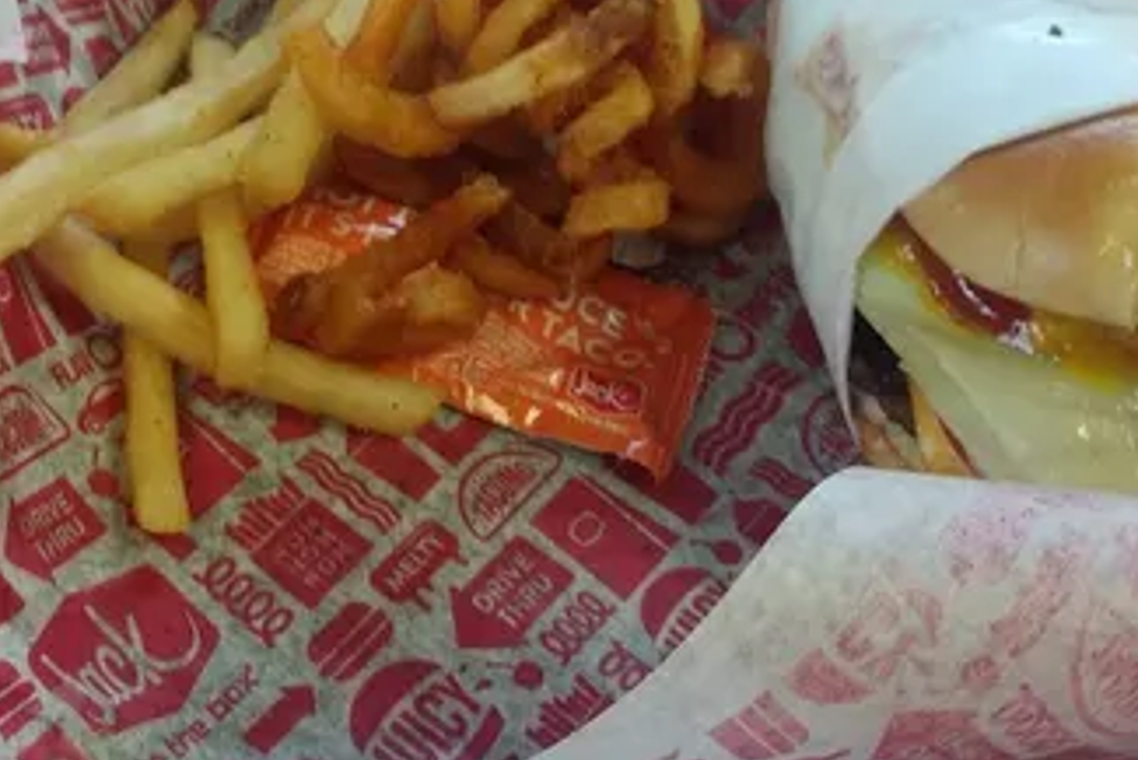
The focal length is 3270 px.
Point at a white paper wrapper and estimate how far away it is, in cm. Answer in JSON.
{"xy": [1083, 43], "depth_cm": 46.8}
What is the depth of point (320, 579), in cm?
44.1
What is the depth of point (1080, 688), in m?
0.39
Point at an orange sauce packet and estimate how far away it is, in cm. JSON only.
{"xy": [530, 341], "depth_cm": 47.5}
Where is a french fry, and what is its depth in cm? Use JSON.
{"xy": [197, 337], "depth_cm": 44.2}
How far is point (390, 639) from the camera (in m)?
0.44
